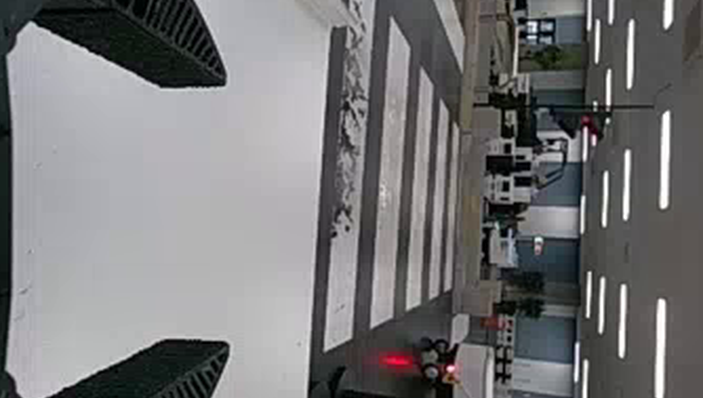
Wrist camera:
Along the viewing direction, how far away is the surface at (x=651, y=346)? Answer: ~566.9 centimeters
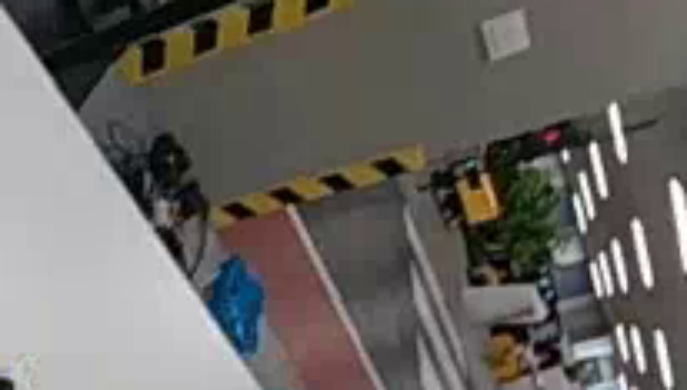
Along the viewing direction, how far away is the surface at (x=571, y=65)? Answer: ~223.6 centimeters
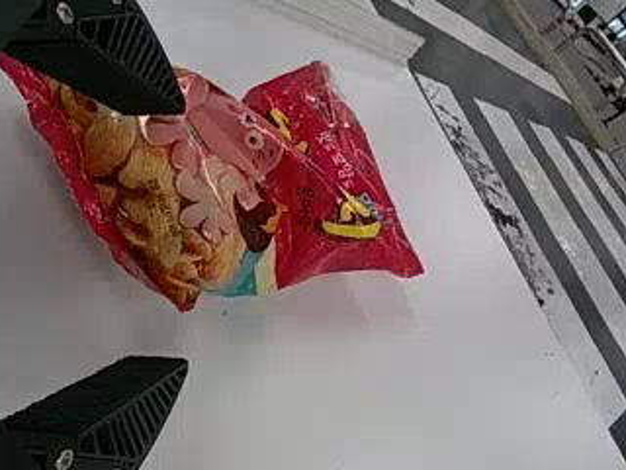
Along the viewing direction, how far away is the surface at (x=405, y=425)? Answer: ~28.5 centimeters
